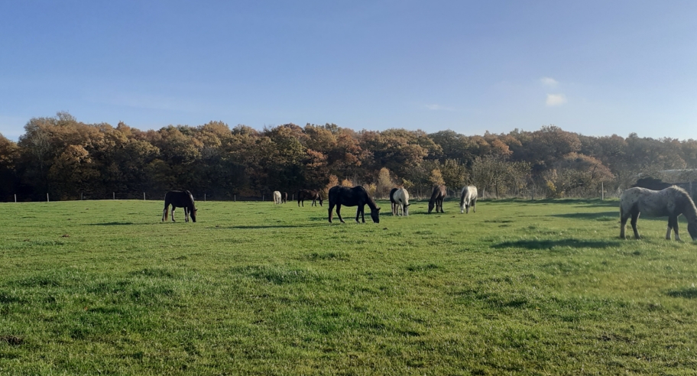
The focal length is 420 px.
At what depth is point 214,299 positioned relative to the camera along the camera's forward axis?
6871mm

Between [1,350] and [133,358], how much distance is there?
163 centimetres

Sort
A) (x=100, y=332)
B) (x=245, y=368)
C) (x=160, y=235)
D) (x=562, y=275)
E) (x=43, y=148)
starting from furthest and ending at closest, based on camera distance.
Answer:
(x=43, y=148)
(x=160, y=235)
(x=562, y=275)
(x=100, y=332)
(x=245, y=368)

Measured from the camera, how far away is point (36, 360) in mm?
4507

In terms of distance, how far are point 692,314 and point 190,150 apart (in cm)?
6924

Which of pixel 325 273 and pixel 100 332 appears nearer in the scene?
pixel 100 332

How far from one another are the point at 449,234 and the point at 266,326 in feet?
35.3

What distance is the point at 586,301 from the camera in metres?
6.60

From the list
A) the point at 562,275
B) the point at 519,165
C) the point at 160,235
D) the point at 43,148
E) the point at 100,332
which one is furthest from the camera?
the point at 43,148

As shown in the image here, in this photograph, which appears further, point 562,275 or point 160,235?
point 160,235

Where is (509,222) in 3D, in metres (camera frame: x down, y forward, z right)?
(1.65, 20.42, 7.75)

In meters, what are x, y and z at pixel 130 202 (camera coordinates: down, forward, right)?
(1.47, 42.93, -22.55)

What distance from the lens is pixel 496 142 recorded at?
253ft

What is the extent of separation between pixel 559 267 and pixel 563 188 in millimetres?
37584

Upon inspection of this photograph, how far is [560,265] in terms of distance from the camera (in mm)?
9300

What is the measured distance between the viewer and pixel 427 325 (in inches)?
223

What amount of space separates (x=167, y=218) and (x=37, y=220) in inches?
273

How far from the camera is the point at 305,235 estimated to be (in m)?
15.4

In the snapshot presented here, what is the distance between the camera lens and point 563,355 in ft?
15.2

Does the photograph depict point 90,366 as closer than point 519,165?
Yes

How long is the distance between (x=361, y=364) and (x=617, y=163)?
8177cm

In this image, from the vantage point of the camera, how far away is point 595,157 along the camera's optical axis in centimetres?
7456

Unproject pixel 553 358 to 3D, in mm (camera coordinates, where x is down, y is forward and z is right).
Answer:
(1844, 4578, 2221)
